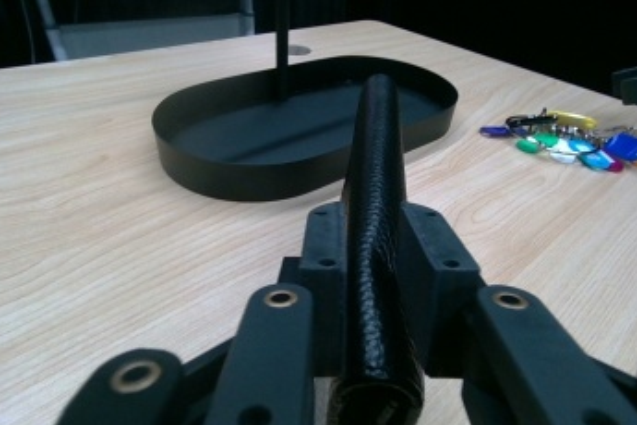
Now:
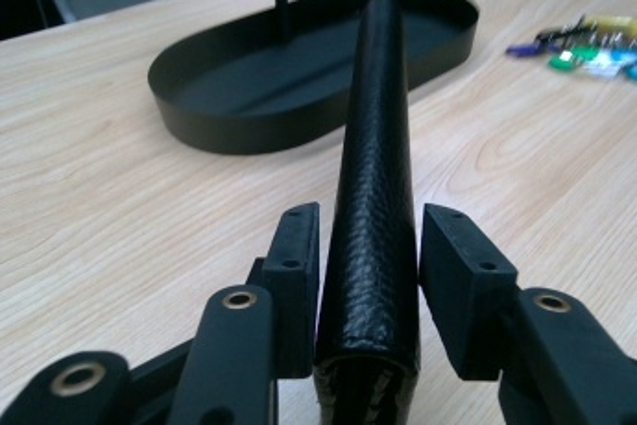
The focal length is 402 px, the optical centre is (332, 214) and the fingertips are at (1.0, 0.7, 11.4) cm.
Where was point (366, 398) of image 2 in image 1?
out of view
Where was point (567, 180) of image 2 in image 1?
[533, 249]
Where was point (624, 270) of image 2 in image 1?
[584, 335]
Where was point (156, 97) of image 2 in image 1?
[157, 137]
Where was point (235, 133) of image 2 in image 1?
[230, 180]
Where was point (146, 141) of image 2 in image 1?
[142, 178]
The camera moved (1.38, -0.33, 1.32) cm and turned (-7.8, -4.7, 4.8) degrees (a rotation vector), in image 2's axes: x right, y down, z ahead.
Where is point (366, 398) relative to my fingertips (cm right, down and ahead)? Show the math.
In image 1: out of view, so can't triangulate
Estimated depth ≈ 7.8 cm
Right of the camera = (x - centre x) · depth / focal length = (366 - 332) · 7.8 / 402 = 0.7 cm
Down from the camera = (y - centre y) · depth / focal length = (398 - 214) · 7.8 / 402 = 3.6 cm
From the fingertips = (right, down, depth) - fingertips = (0.7, 3.6, 7.8) - (1.0, 0.7, 11.4) = (-0.3, 2.9, -3.6) cm
Would closing now pinch that exact spot? maybe
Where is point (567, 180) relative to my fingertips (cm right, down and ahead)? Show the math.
In image 1: (533, 249)
Lens distortion: small
Without the rotation = (533, 249) rotated by (7.8, 4.7, -4.8) degrees = (576, 175)
Parallax in x = 576 - 567 = 9 px, too small to triangulate
Estimated depth ≈ 23.8 cm
Right of the camera = (x - centre x) · depth / focal length = (567 - 332) · 23.8 / 402 = 13.9 cm
Down from the camera = (y - centre y) · depth / focal length = (180 - 214) · 23.8 / 402 = -2.0 cm
From the fingertips = (right, down, depth) - fingertips = (13.9, -2.0, 23.8) - (1.0, 0.7, 11.4) = (12.9, -2.7, 12.4) cm
Would closing now pinch that exact spot? no
